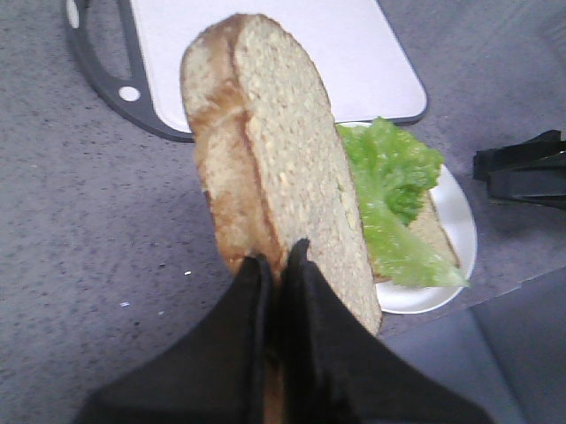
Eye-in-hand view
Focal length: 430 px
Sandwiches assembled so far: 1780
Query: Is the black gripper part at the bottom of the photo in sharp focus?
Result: No, it looks dark and blurry.
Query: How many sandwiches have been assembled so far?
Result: 1780 sandwiches
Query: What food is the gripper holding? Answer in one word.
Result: Bread
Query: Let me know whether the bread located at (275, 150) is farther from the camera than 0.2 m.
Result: No
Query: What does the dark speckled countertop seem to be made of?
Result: It seems to be made of stone or a stone-like material.
